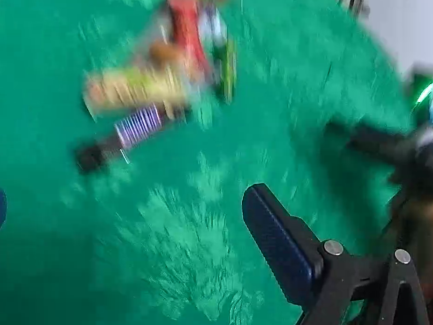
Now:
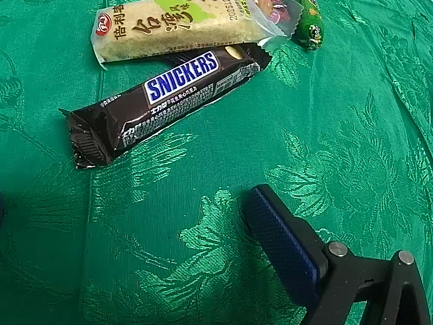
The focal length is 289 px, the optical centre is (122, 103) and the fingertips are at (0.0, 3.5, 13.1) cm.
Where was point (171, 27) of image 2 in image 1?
[133, 96]
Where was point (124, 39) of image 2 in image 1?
[106, 101]
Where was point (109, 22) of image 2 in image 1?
[95, 88]
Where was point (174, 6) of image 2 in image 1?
[135, 81]
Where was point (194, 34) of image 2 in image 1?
[146, 100]
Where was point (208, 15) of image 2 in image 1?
[155, 89]
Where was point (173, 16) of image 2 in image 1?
[134, 88]
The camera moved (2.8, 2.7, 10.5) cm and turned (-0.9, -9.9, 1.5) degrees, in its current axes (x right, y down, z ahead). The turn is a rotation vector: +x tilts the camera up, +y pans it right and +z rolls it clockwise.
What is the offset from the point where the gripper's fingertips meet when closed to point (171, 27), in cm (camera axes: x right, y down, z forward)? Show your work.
Match in image 1: (133, 96)
Lens distortion: small
Without the rotation = (133, 96) rotated by (0.9, 9.9, -1.5) degrees = (184, 90)
Parallax in y = 90 - 27 = 63 px
Pixels from centre = 90 - 103 = -13 px
Depth = (focal length * move down - pixels from centre * move ahead) / parallax = (289 * 2.7 - (-13) * 10.5) / 63 = (780.3 - (-136.5)) / 63 = 916.8 / 63 = 14.6 cm
Right of the camera = (x - centre x) * depth / focal length = (171 - 122) * 14.6 / 289 = 2.5 cm
Down from the camera = (y - centre y) * depth / focal length = (27 - 103) * 14.6 / 289 = -3.8 cm
Offset = (right, down, depth) - fingertips = (2.5, -3.8, 14.6) - (0.0, 3.5, 13.1) = (2.5, -7.3, 1.5) cm
Is that point where the fingertips would close? no
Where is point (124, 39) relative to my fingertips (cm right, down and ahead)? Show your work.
Match in image 1: (106, 101)
Lens distortion: small
Without the rotation = (106, 101) rotated by (0.9, 9.9, -1.5) degrees = (156, 96)
Parallax in y = 96 - 39 = 57 px
Pixels from centre = 96 - 103 = -7 px
Depth = (focal length * move down - pixels from centre * move ahead) / parallax = (289 * 2.7 - (-7) * 10.5) / 57 = (780.3 - (-73.5)) / 57 = 853.8 / 57 = 15.0 cm
Right of the camera = (x - centre x) * depth / focal length = (124 - 122) * 15.0 / 289 = 0.1 cm
Down from the camera = (y - centre y) * depth / focal length = (39 - 103) * 15.0 / 289 = -3.3 cm
Offset = (right, down, depth) - fingertips = (0.1, -3.3, 15.0) - (0.0, 3.5, 13.1) = (0.1, -6.8, 1.9) cm
Is that point where the fingertips would close? no
